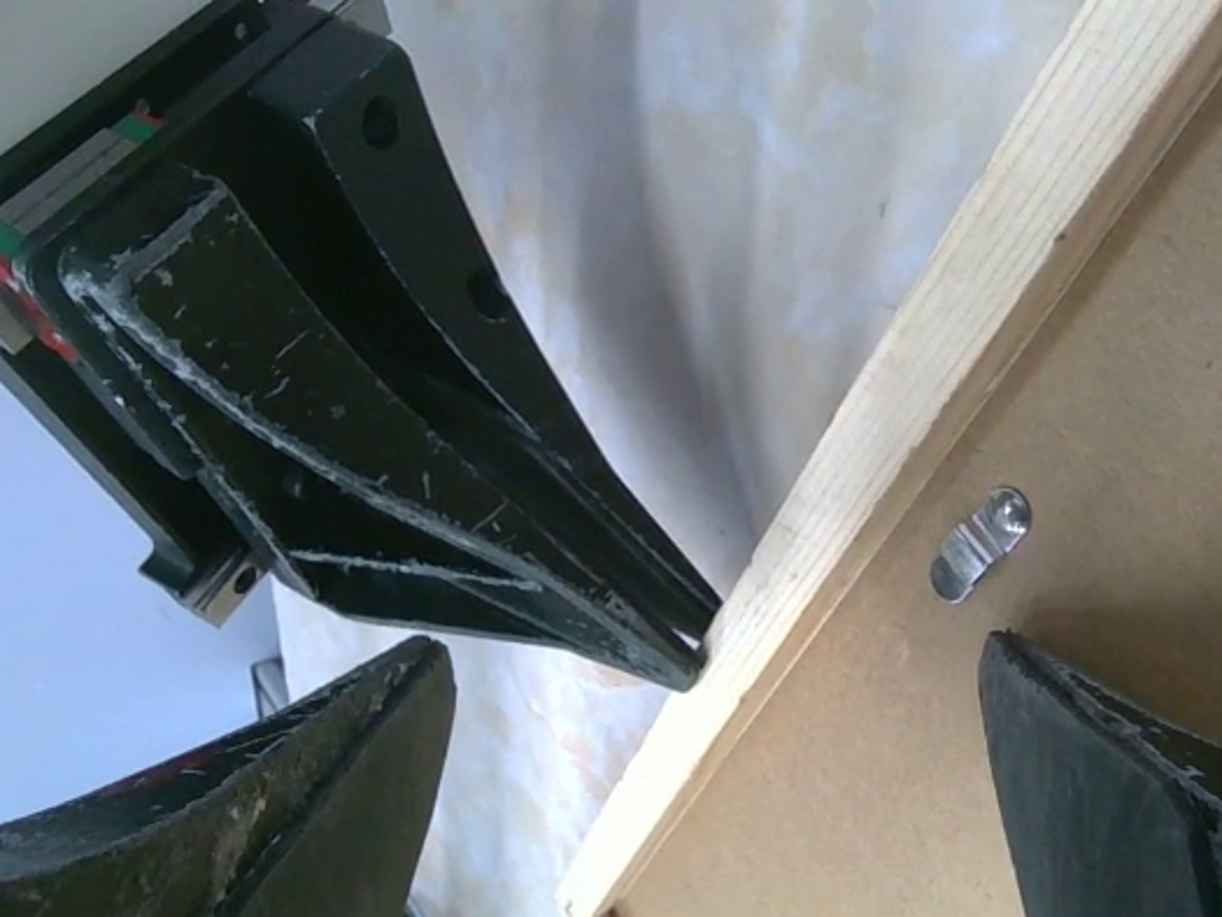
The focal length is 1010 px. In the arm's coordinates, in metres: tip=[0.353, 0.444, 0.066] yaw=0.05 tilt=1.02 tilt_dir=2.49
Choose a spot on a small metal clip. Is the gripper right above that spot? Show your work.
Small metal clip: at (985, 536)
Spot straight below the gripper: (873, 601)
Error right in the image ~ 0.022 m
Error up in the image ~ 0.017 m
Image right, in the arm's axes = (cos(yaw), sin(yaw)) = (cos(0.05), sin(0.05)) = (0.999, 0.050)
Image up, in the arm's axes = (-sin(yaw), cos(yaw)) = (-0.050, 0.999)
Move = error right * image right + error up * image up = 0.022 * (0.999, 0.050) + 0.017 * (-0.050, 0.999) = (0.021, 0.018) m
New position = tip + move = (0.353, 0.444) + (0.021, 0.018) = (0.374, 0.462) m
Length of the move = sqrt(0.021**2 + 0.018**2) = 0.028 m
Lined up (within 0.02 m)? 0.028 >= 0.02, so no
